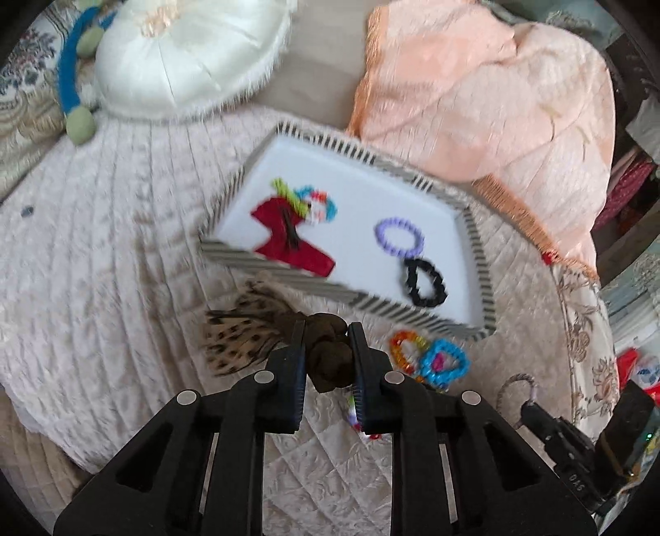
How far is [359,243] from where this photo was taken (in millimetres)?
289

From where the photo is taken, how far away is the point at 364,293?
216mm

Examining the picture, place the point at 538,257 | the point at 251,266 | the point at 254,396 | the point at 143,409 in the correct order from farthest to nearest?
the point at 538,257
the point at 251,266
the point at 143,409
the point at 254,396

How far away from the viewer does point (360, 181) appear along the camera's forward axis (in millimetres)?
350

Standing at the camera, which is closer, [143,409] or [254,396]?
[254,396]

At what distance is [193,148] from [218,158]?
0.155 ft

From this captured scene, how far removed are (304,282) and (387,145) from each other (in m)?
0.357

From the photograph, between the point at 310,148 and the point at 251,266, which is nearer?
the point at 251,266

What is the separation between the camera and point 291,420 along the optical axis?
0.064 m

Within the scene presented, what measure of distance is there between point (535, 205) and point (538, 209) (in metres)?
0.018

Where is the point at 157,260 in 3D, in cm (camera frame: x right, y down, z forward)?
(-15.9, -0.9, 20.1)

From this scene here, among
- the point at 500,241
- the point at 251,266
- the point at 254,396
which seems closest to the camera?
the point at 254,396

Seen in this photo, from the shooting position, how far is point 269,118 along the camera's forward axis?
0.394 meters

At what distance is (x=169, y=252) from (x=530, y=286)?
60.7 cm

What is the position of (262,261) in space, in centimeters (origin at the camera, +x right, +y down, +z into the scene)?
(-5.3, -0.7, 20.5)

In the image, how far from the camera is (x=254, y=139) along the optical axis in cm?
34.0

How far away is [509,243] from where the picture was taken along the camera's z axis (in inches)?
17.76

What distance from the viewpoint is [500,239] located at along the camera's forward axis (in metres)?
0.441

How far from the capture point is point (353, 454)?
0.170 meters

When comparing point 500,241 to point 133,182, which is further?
point 500,241

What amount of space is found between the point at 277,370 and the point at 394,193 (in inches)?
13.34

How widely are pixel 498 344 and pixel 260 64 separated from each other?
1.796 ft

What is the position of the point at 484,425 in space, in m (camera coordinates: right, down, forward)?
(0.046, 0.045, 0.053)
